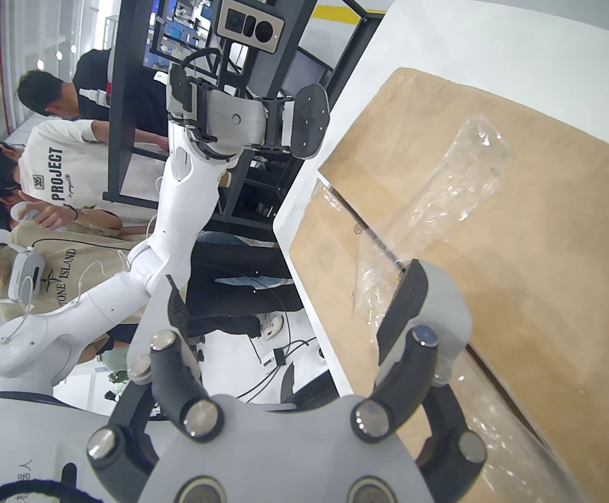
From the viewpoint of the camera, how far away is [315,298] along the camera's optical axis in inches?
11.07

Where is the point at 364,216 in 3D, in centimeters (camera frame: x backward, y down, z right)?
(-22.1, -3.6, 6.6)

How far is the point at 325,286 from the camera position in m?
0.268

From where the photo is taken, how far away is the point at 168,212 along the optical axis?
0.361 m

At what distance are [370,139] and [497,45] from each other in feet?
0.839

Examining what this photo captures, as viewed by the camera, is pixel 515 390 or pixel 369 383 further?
pixel 369 383

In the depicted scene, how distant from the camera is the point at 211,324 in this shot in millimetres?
1121

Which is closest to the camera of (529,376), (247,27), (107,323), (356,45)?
(529,376)

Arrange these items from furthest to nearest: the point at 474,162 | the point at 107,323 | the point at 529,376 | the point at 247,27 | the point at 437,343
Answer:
the point at 107,323
the point at 247,27
the point at 474,162
the point at 529,376
the point at 437,343

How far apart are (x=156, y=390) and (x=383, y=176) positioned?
0.218 metres

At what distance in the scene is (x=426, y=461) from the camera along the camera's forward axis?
0.063m

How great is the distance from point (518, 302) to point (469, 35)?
41.0 cm

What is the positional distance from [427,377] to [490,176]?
0.467 ft

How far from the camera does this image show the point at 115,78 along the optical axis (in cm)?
44.4

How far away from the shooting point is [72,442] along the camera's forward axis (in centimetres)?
30.2

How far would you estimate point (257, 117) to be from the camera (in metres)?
0.218

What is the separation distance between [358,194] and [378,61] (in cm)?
40.3

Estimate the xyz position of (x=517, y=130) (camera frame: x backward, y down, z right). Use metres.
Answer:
(-0.127, -0.077, 0.136)

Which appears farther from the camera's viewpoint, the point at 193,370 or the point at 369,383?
the point at 369,383

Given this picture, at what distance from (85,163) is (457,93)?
1150 millimetres

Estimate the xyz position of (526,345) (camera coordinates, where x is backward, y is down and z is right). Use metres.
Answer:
(-0.109, 0.046, 0.118)

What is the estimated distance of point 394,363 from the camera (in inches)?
2.80

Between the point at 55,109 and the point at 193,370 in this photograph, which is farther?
the point at 55,109
